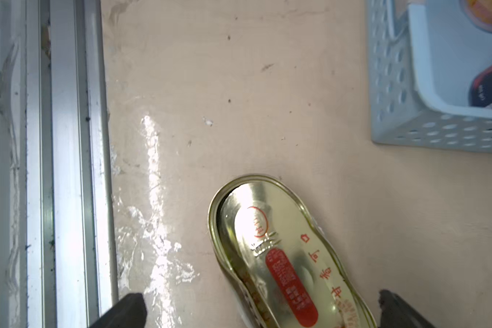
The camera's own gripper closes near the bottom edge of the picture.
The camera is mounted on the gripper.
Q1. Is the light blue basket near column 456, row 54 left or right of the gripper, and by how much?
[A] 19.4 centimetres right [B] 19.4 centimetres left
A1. A

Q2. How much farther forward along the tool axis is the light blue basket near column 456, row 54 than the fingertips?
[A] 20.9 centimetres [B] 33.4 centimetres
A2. A

